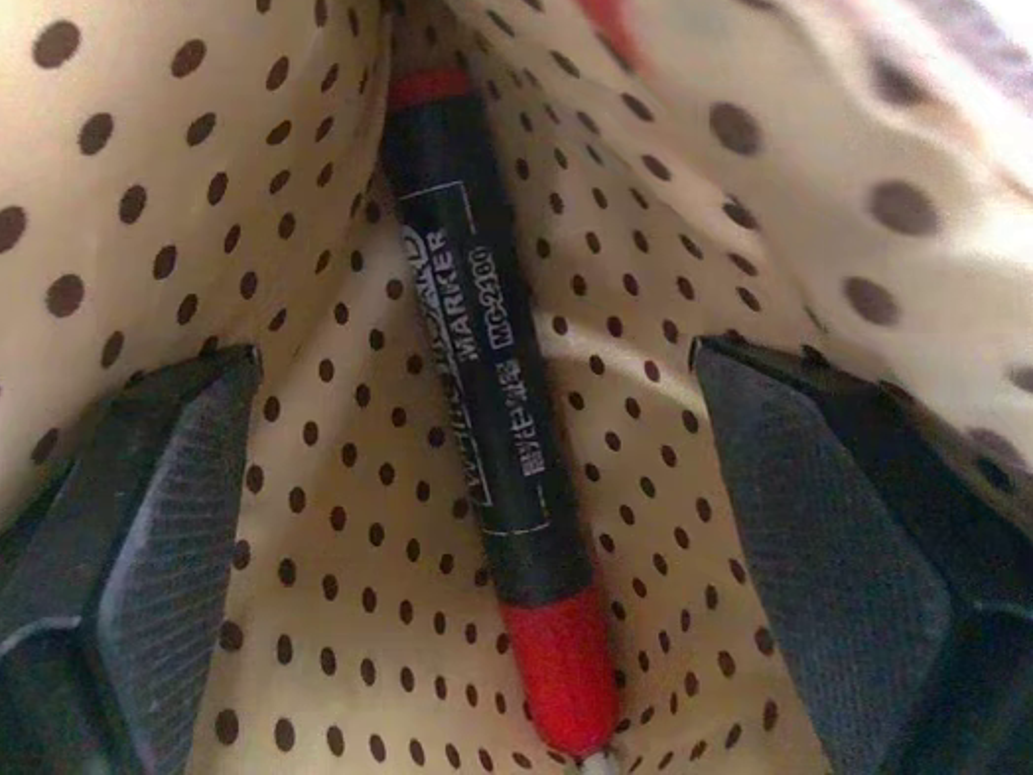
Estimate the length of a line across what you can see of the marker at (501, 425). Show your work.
Actual size ≈ 1.8 cm
Edges: (457, 437), (552, 412)
Apparent size = √((552 − 457)² + (437 − 412)²) = 98 px
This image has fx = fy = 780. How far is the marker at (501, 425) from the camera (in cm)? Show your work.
Depth = focal length × actual size / apparent size = 780 × 1.8 / 98 = 14.3 cm
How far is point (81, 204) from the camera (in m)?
0.068
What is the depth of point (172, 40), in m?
0.070
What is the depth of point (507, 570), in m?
0.144
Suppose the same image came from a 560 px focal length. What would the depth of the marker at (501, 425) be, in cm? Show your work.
Depth = focal length × actual size / apparent size = 560 × 1.8 / 98 = 10.3 cm
